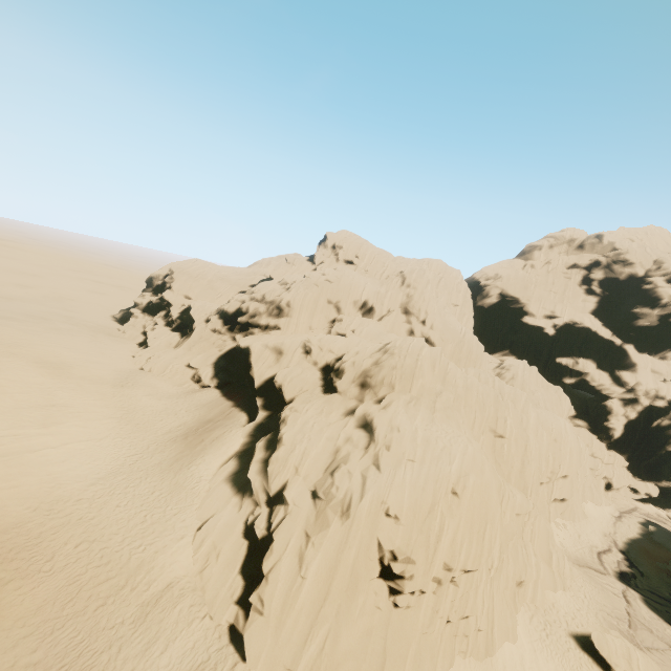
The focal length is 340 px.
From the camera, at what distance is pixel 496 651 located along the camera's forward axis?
19422 millimetres

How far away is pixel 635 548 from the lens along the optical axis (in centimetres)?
3588

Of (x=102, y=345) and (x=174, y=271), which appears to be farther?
(x=174, y=271)

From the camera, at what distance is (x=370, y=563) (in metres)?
17.4

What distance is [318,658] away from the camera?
47.4 feet

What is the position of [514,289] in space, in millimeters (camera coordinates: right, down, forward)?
(31636, -8071, 59375)

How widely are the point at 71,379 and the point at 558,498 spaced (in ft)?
169

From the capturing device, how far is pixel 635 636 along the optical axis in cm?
2439

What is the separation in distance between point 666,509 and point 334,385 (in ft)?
183

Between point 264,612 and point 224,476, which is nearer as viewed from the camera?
point 264,612

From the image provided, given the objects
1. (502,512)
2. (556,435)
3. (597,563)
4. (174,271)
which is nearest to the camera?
(502,512)

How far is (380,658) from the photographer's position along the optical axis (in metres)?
15.4

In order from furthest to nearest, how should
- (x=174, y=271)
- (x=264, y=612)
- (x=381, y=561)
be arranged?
(x=174, y=271), (x=381, y=561), (x=264, y=612)

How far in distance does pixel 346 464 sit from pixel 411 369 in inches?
396

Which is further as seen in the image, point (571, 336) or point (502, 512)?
point (571, 336)

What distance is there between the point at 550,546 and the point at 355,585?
2274 centimetres

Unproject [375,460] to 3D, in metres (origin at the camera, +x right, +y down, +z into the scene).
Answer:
(2.37, 7.35, 19.69)

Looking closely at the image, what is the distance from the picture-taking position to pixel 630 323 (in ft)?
169

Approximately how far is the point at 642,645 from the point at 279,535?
27.9 metres

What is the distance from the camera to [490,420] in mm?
33500

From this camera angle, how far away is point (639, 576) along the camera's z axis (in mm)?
31609

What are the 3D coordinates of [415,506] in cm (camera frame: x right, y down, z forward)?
(437, 934, 1828)

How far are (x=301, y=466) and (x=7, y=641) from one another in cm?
1386
